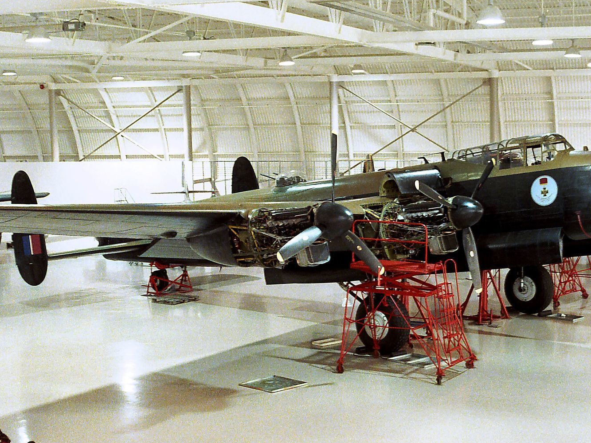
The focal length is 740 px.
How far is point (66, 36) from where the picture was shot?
24675 mm

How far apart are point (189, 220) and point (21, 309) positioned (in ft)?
31.1

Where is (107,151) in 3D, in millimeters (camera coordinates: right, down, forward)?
(-11026, -4121, 43235)

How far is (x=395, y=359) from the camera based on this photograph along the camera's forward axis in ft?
46.4

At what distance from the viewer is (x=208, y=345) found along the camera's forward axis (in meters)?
15.6

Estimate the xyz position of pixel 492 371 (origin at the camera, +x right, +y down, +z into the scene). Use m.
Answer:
(3.51, 2.67, 13.36)

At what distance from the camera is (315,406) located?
38.1ft

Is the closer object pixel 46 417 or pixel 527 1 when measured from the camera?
pixel 46 417

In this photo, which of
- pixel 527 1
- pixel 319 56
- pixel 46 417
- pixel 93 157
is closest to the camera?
pixel 46 417

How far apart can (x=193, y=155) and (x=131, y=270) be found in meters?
16.0

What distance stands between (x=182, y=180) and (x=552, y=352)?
804 inches

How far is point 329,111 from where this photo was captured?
3685 centimetres

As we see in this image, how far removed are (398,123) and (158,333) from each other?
22496 mm

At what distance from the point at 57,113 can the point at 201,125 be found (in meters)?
8.47

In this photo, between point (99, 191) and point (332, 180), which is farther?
point (99, 191)

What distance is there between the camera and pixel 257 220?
1223 centimetres

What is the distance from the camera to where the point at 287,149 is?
129ft

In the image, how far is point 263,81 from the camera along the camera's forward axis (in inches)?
1386

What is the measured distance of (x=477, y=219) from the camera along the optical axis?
14.1 metres

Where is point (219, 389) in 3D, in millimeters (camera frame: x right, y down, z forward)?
(-1299, 2863, 12641)

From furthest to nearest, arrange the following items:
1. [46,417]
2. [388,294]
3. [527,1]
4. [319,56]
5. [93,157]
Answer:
1. [93,157]
2. [319,56]
3. [527,1]
4. [388,294]
5. [46,417]

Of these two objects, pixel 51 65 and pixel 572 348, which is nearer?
pixel 572 348

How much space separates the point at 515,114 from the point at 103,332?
23919mm
